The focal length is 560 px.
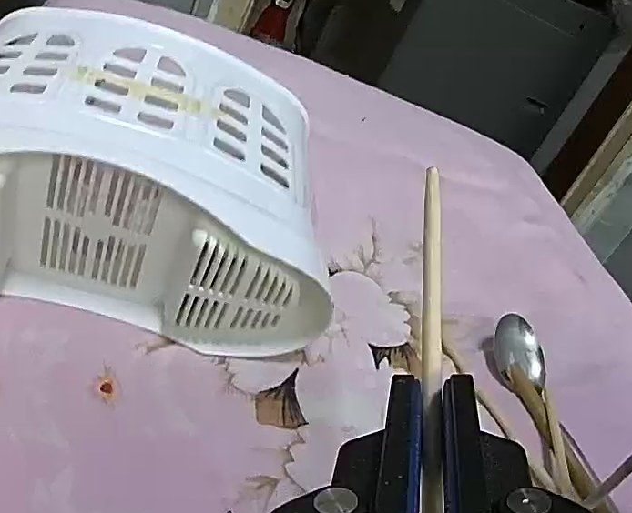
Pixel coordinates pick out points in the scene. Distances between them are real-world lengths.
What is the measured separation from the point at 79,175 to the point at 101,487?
103 mm

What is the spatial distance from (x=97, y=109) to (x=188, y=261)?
66 mm

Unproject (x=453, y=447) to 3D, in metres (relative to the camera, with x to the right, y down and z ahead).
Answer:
(0.023, 0.034, 0.092)

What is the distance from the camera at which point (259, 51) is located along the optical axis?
441 mm

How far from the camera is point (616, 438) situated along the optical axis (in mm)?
263

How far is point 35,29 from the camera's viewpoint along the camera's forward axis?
22.0 cm

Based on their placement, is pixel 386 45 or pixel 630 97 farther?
pixel 386 45

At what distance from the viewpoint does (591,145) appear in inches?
37.30

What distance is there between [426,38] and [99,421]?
106.4 cm

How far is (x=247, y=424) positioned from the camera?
0.669 feet

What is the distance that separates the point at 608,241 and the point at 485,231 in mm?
764

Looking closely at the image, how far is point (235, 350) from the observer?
0.743 ft

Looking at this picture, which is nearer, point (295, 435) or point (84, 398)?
point (84, 398)

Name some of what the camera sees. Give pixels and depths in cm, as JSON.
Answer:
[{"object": "long pale wooden chopstick", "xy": [432, 273], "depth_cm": 14.3}]

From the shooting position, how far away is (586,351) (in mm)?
314

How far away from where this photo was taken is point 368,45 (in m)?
1.231

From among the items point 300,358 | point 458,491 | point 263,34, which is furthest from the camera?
point 263,34

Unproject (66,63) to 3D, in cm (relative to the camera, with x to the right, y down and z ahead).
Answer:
(-10.6, -7.7, 20.4)
